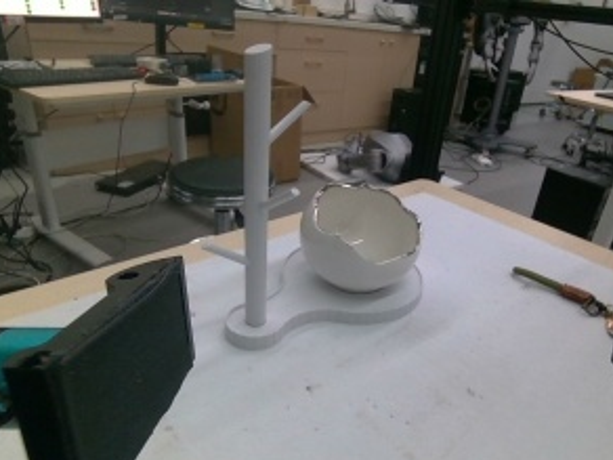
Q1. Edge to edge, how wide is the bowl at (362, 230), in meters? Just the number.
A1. 0.132

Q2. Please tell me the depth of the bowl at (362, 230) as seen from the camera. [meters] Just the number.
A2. 0.546

